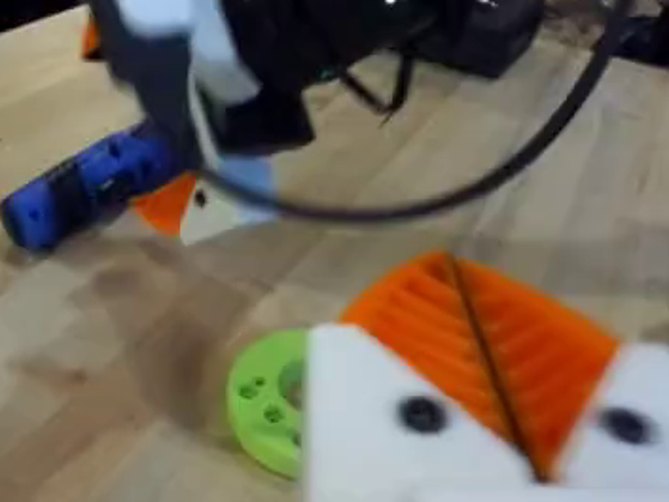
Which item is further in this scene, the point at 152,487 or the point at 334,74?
the point at 334,74

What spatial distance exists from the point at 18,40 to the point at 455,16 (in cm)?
57.0

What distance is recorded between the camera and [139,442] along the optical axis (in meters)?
0.337

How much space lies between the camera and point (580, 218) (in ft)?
1.854

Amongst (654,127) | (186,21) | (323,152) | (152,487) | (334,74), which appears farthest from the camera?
(654,127)

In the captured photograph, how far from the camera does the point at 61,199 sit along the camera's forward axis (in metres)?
0.440

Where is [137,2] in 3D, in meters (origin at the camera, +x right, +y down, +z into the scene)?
(-0.064, -0.080, 0.218)

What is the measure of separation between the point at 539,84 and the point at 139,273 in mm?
534

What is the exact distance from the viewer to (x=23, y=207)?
0.422 metres

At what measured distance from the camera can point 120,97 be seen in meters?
0.634

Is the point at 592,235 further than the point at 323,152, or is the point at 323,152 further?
the point at 323,152

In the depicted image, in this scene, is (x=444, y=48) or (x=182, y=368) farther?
(x=444, y=48)

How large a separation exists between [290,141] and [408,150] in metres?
0.267

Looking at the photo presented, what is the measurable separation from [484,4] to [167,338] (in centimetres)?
56.3

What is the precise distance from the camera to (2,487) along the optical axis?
30.6cm

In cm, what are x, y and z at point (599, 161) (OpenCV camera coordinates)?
(24.0, -8.1, 64.9)

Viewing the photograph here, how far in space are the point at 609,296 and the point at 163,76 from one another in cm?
36.6

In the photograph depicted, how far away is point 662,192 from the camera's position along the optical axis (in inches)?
24.32

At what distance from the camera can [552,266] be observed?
507 mm

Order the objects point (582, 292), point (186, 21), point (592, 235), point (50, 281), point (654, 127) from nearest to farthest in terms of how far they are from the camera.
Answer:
point (186, 21) → point (50, 281) → point (582, 292) → point (592, 235) → point (654, 127)

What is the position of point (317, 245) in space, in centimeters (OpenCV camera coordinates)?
(-1.3, -0.4, 48.8)

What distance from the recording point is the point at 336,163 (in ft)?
1.914

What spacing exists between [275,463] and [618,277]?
0.993ft
